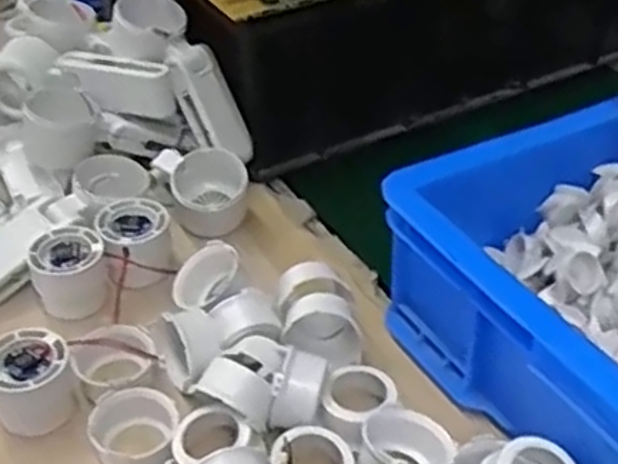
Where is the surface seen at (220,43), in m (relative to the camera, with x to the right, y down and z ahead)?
(-0.072, -0.153, 0.705)

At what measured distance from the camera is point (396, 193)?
0.541m

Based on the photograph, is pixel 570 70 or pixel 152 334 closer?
pixel 152 334

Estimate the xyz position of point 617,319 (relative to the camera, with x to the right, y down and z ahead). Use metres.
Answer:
(0.191, 0.054, 0.543)

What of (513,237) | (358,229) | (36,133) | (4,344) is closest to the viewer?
(4,344)

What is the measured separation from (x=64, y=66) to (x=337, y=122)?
0.235 metres

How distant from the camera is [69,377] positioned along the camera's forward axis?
54.1 cm

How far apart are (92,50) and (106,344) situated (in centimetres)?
28.5

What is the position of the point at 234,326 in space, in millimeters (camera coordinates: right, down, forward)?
(-48, 61, 555)

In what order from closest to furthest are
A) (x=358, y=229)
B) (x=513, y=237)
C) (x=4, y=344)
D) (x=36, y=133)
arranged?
(x=4, y=344), (x=513, y=237), (x=36, y=133), (x=358, y=229)

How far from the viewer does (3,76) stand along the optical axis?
2.352 ft

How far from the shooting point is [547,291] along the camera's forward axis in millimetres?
567

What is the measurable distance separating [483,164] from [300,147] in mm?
219

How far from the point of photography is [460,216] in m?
0.572

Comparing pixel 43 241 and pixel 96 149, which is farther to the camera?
pixel 96 149

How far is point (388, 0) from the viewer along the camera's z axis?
704mm

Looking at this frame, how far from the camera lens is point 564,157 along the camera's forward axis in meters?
0.601

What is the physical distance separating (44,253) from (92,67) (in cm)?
18.5

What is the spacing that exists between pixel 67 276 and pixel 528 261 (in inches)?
12.49

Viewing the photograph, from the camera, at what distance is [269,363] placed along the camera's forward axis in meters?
0.524

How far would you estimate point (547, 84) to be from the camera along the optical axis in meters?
0.866

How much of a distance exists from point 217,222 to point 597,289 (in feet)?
1.061
